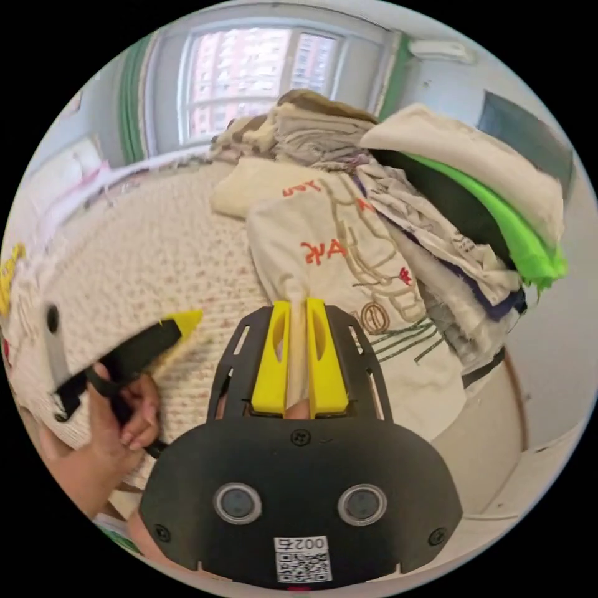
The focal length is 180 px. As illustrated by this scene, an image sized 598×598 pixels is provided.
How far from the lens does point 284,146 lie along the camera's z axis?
52.6cm

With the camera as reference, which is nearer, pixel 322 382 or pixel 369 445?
pixel 369 445

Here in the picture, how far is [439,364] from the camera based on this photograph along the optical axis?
18.0 centimetres

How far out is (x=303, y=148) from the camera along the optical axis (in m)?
0.534

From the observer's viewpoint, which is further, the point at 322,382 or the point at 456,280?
the point at 456,280

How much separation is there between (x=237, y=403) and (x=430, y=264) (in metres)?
0.313

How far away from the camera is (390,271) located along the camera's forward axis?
237 mm

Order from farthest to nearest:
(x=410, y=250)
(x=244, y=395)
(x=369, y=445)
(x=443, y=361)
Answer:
(x=410, y=250) → (x=443, y=361) → (x=244, y=395) → (x=369, y=445)

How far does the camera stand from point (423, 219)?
24.1 cm

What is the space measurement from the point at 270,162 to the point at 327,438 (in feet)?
1.853

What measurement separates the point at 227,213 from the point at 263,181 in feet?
0.395

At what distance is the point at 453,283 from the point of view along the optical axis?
0.204 meters

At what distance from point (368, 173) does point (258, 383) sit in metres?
0.460

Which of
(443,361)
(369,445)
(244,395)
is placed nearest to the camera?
(369,445)

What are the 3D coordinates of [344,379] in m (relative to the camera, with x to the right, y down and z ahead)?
(0.018, 0.032, 0.070)

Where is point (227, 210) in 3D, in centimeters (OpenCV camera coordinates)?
(-17.9, -22.2, 36.0)

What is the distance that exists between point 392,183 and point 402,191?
0.035 metres

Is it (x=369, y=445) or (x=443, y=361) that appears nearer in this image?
(x=369, y=445)

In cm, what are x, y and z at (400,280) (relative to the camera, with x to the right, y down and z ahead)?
(14.2, -3.5, 23.0)

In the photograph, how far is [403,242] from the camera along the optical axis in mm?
280

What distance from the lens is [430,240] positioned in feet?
0.737

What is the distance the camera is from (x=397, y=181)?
10.83 inches

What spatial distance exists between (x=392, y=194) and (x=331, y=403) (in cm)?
38.6
